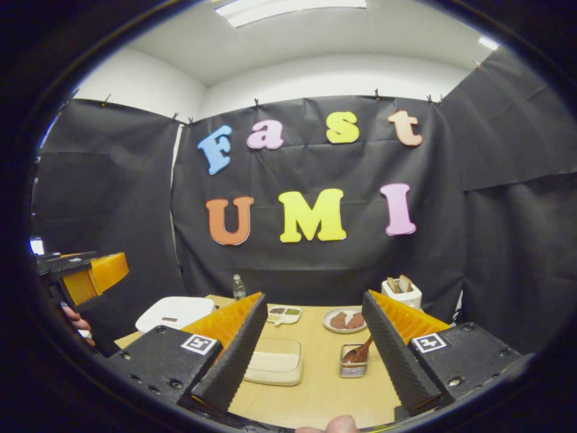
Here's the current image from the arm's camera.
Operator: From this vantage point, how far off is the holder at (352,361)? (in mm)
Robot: 360 mm.
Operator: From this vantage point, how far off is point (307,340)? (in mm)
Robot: 560 mm.
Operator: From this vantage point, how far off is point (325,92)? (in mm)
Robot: 1198 mm.
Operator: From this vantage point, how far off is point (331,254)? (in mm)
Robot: 982 mm.
